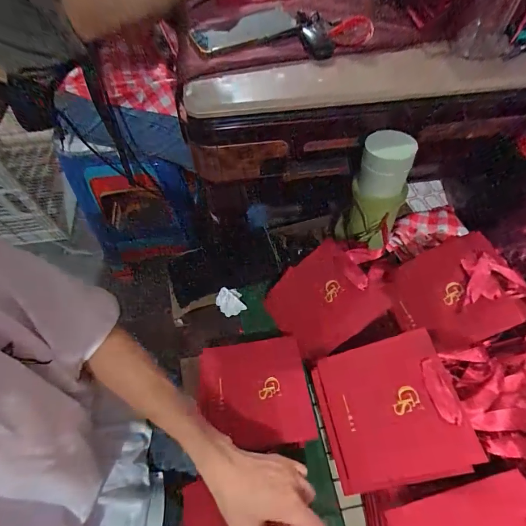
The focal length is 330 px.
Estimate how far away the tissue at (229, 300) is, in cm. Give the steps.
Edges: (221, 288), (238, 315)
Physical size ~ 5.4 cm
Size in the image = sqrt((238 - 221)**2 + (315 - 288)**2) = 32 px
Depth = focal length * physical size / size in the image = 330 * 5.4 / 32 = 55.7 cm
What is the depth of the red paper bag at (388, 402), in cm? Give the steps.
Edges: (376, 342), (419, 482)
Physical size ~ 16.8 cm
Size in the image = sqrt((419 - 376)**2 + (482 - 342)**2) = 146 px
Depth = focal length * physical size / size in the image = 330 * 16.8 / 146 = 38.0 cm
